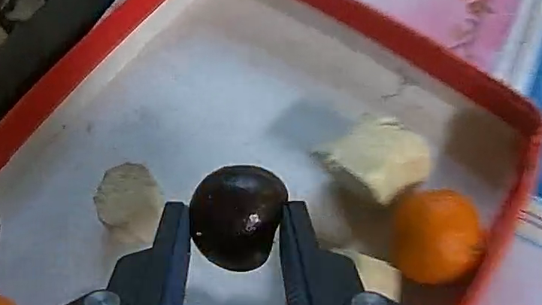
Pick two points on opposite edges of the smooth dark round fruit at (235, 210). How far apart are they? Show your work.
True size ≈ 2.7 cm
Edges: (217, 266), (250, 165)
Size in pixels = √((250 - 217)² + (266 - 165)²) = 106 px
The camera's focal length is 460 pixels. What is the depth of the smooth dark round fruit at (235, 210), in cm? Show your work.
Depth = focal length × true size / size in pixels = 460 × 2.7 / 106 = 11.7 cm
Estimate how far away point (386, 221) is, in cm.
16.3
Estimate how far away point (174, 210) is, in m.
0.110
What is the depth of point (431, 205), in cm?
13.6
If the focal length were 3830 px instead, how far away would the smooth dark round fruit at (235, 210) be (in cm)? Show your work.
Depth = focal length × true size / size in pixels = 3830 × 2.7 / 106 = 97.6 cm
